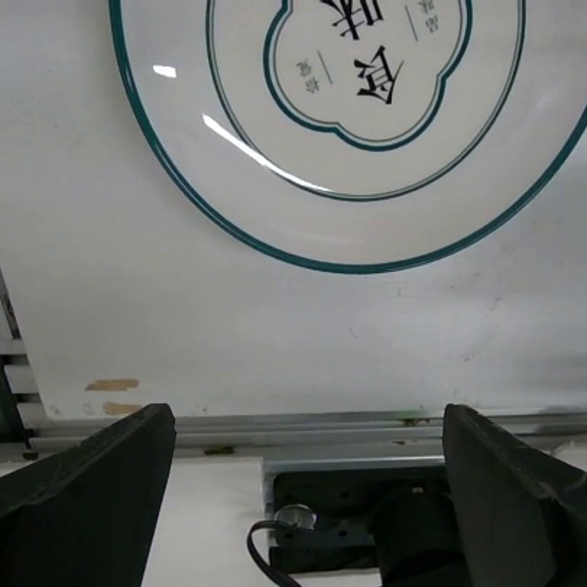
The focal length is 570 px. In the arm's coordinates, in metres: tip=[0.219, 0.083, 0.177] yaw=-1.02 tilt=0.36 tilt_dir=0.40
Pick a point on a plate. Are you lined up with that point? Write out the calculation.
Plate: pixel (356, 136)
Spot straight below the gripper: (297, 243)
Offset right in the image ≈ 0.028 m
Offset up in the image ≈ 0.045 m
Image right, in the arm's axes = (cos(yaw), sin(yaw)) = (cos(-1.02), sin(-1.02)) = (0.523, -0.852)
Image up, in the arm's axes = (-sin(yaw), cos(yaw)) = (0.852, 0.523)
Move = offset right × image right + offset up × image up = 0.028 × (0.523, -0.852) + 0.045 × (0.852, 0.523) = (0.053, 0.000) m
New position = tip + move = (0.219, 0.083) + (0.053, 0.000) = (0.272, 0.083) m
Length of the move = √(0.053² + 0.000²) = 0.053 m
Lined up (within 0.02 m)? 0.053 ≥ 0.02, so no
